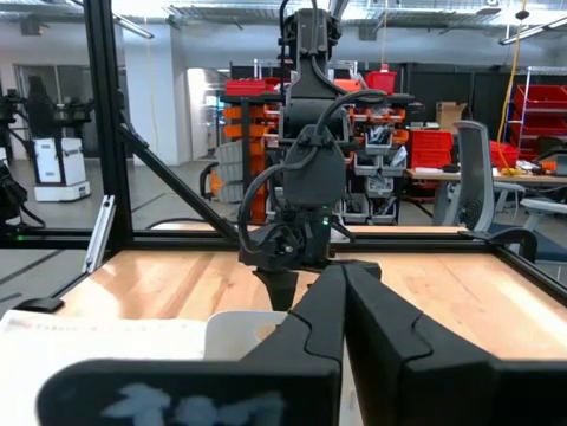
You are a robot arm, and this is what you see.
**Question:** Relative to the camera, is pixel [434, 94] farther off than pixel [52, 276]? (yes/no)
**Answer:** Yes

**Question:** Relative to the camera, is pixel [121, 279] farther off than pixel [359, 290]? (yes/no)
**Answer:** Yes

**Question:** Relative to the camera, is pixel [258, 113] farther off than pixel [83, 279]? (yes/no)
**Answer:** Yes

